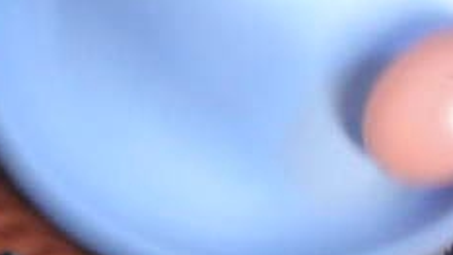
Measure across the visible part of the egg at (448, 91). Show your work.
Real size ~ 5.7 cm
Opposite edges: (448, 30), (448, 183)
Apparent size = 183 - 30 = 153 px
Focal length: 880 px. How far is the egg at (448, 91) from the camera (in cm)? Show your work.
Distance = focal length * real size / apparent size = 880 * 5.7 / 153 = 32.8 cm
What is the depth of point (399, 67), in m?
0.33
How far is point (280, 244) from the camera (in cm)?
33.2
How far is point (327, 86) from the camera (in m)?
0.36
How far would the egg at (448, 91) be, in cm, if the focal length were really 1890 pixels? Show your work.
Distance = focal length * real size / apparent size = 1890 * 5.7 / 153 = 70.4 cm
